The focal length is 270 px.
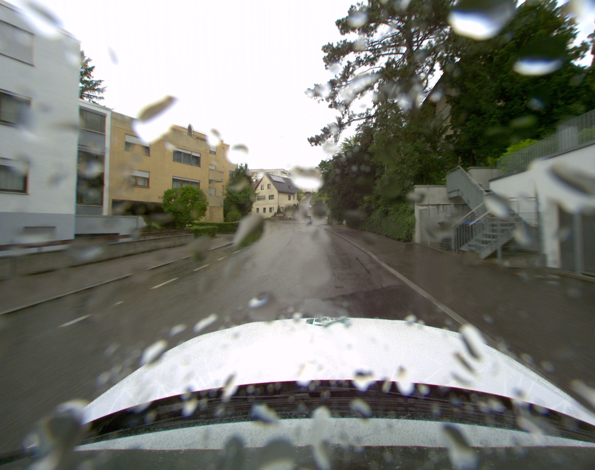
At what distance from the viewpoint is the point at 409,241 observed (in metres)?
13.4

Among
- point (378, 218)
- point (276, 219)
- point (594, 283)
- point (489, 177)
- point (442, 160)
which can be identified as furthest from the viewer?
point (276, 219)

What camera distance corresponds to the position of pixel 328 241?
16.3m

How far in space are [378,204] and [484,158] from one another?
298 inches

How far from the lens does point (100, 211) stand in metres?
21.8

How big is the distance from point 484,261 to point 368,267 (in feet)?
11.5

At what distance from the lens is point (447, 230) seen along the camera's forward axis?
9.67 meters

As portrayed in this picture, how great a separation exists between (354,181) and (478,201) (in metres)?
16.4

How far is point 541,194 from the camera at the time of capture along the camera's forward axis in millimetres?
7393

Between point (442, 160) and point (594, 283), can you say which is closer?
point (594, 283)

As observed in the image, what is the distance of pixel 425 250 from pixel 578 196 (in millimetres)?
4824

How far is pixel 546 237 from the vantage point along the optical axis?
734 centimetres

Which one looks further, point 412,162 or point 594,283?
point 412,162

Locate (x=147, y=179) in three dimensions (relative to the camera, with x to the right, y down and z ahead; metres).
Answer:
(-12.79, -4.80, 24.45)

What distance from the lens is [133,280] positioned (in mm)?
7452

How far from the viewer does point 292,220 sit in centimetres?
6174

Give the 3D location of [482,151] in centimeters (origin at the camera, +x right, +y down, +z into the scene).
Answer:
(1003, -446, 1342)

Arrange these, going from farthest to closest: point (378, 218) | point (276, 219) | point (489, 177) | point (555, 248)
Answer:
point (276, 219)
point (378, 218)
point (489, 177)
point (555, 248)

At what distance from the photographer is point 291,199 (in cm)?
7160

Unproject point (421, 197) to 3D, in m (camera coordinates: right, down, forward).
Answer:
(6.09, -1.82, 12.58)

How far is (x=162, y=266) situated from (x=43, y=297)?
12.4ft

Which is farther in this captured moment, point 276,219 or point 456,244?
point 276,219

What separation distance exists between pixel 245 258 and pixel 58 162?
404 inches
